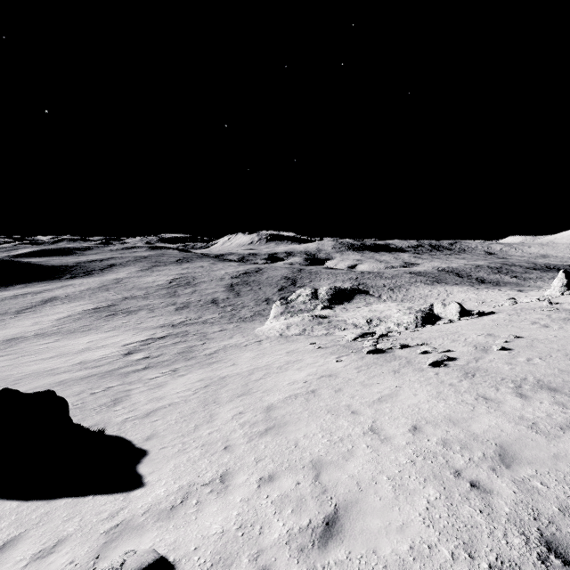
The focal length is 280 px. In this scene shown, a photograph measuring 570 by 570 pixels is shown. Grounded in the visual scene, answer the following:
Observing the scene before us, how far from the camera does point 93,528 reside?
5.59 metres

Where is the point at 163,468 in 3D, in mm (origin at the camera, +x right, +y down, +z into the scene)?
(-3174, 4802, 7441)

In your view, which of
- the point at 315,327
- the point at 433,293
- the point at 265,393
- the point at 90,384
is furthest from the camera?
the point at 433,293

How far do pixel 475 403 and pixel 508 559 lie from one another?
18.3ft

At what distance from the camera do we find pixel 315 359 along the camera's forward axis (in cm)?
1811

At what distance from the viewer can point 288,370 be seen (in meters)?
16.0

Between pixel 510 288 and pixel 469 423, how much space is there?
67.2 meters

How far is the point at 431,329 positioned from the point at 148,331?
111ft

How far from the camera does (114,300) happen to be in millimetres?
65562

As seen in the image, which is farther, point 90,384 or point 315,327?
point 315,327

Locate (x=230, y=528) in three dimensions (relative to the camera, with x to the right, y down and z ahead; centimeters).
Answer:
(-98, 436, 510)

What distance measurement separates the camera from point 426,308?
3450cm

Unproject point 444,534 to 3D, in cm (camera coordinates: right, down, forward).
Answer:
(245, 383, 437)

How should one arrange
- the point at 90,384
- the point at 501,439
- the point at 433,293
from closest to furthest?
the point at 501,439 < the point at 90,384 < the point at 433,293

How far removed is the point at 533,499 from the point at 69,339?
1734 inches

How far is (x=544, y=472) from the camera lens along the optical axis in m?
5.47

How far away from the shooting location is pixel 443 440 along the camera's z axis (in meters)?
6.96

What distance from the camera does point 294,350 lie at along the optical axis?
73.2 feet

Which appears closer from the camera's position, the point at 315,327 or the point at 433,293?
the point at 315,327

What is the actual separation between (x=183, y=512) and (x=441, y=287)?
7549 centimetres

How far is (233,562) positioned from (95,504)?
13.1 ft

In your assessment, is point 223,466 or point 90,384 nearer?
point 223,466

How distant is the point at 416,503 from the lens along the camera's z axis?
16.6ft
